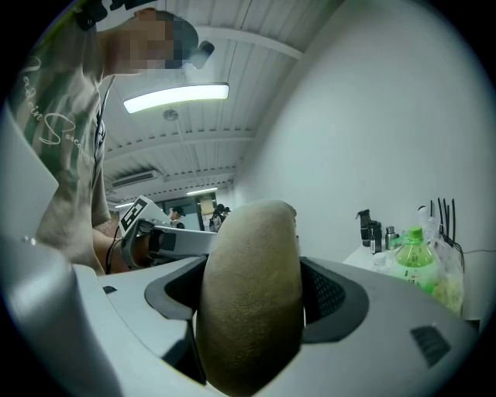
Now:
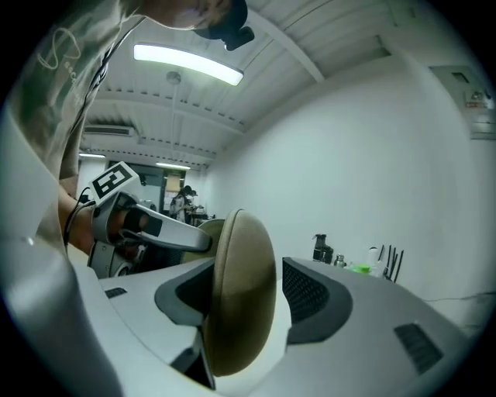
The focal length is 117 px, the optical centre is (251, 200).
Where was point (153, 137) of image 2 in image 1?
[176, 172]
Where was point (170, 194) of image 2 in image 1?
[207, 216]
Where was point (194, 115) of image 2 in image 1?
[203, 140]
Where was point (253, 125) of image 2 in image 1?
[259, 127]
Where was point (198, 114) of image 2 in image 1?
[206, 137]
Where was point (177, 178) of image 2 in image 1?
[209, 201]
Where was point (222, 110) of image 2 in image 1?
[225, 125]
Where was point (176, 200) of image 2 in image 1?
[213, 220]
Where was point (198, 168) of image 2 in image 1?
[224, 186]
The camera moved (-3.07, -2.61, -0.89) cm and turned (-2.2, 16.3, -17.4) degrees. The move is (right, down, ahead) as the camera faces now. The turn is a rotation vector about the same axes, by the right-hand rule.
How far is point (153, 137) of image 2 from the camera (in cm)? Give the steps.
Same point in image 1: (176, 172)
Lens distortion: too large to triangulate
Estimated depth ≈ 246.9 cm
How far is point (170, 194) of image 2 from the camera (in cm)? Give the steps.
Same point in image 1: (207, 216)
Lens distortion: too large to triangulate
Estimated depth ≈ 423.3 cm
